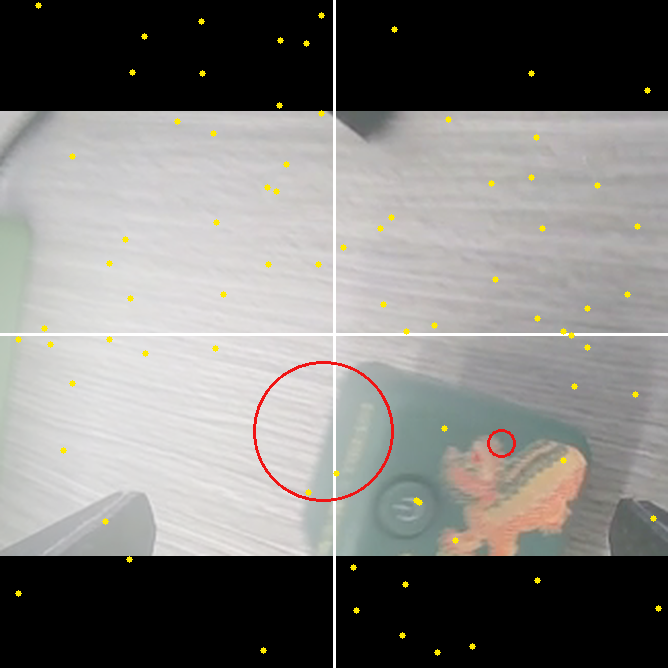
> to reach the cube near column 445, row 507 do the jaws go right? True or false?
true
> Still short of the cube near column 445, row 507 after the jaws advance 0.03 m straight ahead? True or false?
false
